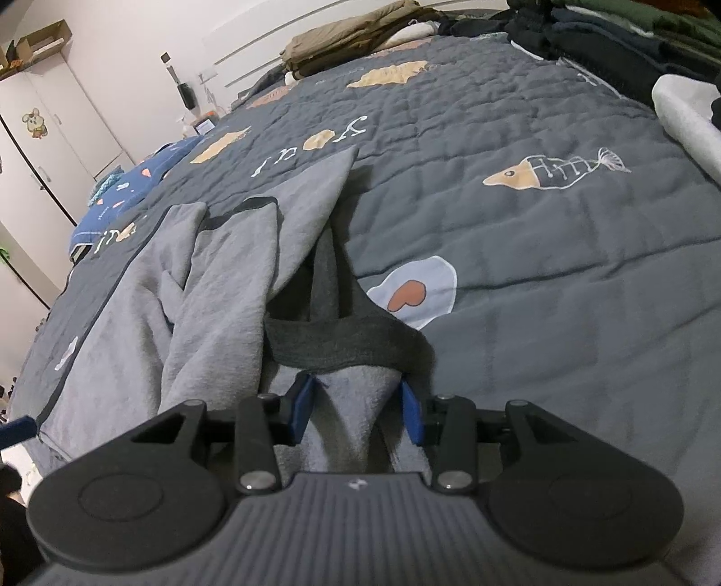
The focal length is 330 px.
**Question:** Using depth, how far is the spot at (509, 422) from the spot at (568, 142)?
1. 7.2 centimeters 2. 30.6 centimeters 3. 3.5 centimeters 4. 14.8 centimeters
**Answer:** 2

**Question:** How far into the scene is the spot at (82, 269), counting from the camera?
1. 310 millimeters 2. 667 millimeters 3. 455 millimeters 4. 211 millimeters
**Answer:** 2

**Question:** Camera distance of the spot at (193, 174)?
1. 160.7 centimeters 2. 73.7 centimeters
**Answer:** 2

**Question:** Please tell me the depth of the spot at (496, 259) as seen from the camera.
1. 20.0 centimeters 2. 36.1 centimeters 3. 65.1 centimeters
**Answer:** 1

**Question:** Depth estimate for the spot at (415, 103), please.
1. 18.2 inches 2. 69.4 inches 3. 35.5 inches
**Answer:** 1

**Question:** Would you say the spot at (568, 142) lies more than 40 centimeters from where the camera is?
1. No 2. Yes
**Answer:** 1

